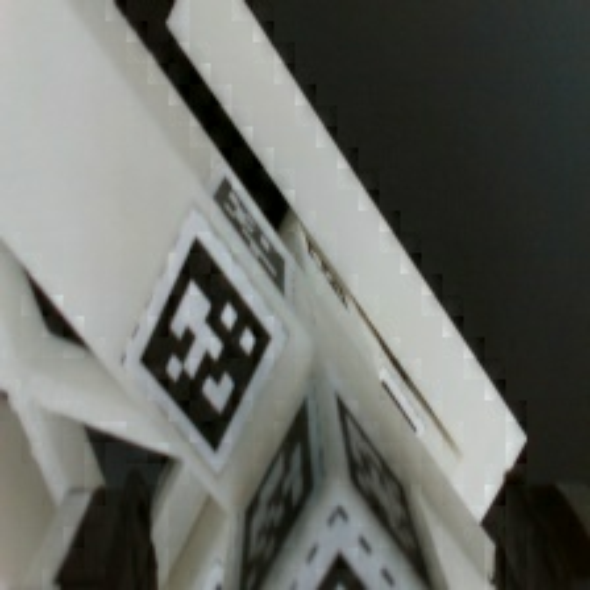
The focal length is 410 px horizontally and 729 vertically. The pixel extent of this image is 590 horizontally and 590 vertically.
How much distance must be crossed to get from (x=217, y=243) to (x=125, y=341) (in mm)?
22

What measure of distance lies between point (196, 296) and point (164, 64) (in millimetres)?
105

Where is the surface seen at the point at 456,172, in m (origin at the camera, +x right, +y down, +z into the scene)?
(0.070, -0.030, 0.186)

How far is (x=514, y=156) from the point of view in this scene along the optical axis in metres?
0.186

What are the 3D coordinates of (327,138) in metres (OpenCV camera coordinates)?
(0.010, -0.031, 0.152)

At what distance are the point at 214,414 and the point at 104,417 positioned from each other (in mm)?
29

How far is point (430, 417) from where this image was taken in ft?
0.576

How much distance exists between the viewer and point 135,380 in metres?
0.087

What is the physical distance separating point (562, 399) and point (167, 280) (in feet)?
0.667

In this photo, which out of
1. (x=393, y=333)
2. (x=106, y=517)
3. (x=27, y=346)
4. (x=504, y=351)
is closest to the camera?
(x=106, y=517)

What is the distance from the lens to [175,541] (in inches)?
3.93

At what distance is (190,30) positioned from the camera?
0.142 metres

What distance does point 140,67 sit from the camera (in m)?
0.089

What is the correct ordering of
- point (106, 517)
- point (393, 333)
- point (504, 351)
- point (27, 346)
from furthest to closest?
1. point (504, 351)
2. point (393, 333)
3. point (27, 346)
4. point (106, 517)

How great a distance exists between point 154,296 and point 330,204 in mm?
84

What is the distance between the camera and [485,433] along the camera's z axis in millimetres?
176

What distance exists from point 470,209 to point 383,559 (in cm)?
14.8

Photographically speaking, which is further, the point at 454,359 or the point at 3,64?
the point at 454,359

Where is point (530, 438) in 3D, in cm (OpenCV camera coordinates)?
(11.7, 4.2, 21.1)

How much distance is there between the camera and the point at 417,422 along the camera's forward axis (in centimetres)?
17.3

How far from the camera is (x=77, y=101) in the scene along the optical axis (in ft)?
0.255

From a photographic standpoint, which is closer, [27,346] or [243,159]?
[27,346]

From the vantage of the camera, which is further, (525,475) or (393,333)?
(525,475)
